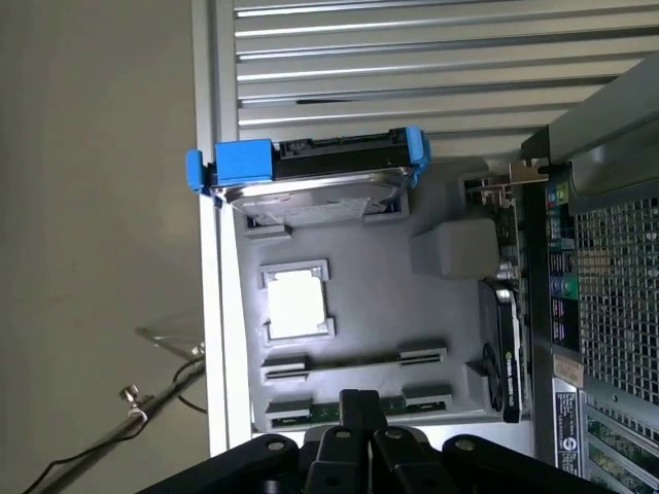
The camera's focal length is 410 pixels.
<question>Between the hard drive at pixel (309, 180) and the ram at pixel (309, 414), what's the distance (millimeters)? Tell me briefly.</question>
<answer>200 mm or so.</answer>
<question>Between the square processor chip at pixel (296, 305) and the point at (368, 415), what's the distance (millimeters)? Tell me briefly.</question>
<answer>199 mm or so.</answer>
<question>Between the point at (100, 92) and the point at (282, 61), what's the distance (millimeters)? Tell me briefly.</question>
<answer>1136 mm or so.</answer>
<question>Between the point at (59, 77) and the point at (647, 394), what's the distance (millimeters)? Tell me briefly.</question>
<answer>1554 mm or so.</answer>
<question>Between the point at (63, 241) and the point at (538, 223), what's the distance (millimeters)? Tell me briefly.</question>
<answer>1311 mm or so.</answer>
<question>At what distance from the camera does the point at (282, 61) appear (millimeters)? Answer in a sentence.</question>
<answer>I'd estimate 353 mm.</answer>
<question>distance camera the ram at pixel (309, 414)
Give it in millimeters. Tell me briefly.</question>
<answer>Approximately 311 mm.</answer>
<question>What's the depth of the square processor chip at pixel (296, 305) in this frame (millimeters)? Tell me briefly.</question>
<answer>Approximately 321 mm.</answer>
